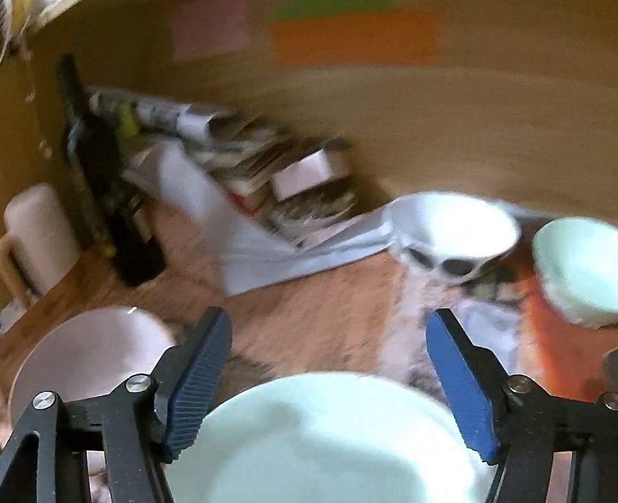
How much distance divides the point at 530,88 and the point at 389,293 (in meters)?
0.27

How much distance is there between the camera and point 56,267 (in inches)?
14.01

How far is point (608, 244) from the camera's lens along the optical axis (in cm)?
28.2

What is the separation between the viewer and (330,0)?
32.8 cm

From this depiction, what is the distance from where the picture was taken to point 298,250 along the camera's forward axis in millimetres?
394

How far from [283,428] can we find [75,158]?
1.118 ft

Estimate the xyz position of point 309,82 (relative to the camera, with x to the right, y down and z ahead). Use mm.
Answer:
(-1, -211, 403)

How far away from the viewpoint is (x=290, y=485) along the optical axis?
0.19 m

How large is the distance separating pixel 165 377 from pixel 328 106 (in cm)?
40.2

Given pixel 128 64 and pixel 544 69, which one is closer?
pixel 544 69

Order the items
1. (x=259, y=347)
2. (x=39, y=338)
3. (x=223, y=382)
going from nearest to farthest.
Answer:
(x=223, y=382) < (x=259, y=347) < (x=39, y=338)

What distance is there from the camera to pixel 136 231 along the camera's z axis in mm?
381

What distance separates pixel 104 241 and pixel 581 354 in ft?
1.69

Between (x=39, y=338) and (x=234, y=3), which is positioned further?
(x=234, y=3)

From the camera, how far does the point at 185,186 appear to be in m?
0.38

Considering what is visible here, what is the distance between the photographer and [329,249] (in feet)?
1.30

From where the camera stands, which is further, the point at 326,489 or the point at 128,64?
the point at 128,64

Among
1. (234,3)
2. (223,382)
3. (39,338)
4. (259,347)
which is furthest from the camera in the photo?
(234,3)

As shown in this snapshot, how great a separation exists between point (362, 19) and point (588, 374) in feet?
1.41

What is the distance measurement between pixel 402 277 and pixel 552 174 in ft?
0.73

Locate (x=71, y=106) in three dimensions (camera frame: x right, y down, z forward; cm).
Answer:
(-26.7, -15.4, 29.7)

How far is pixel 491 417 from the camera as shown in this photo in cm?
6.2

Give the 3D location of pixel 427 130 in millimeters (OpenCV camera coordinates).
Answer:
(139, -143, 378)
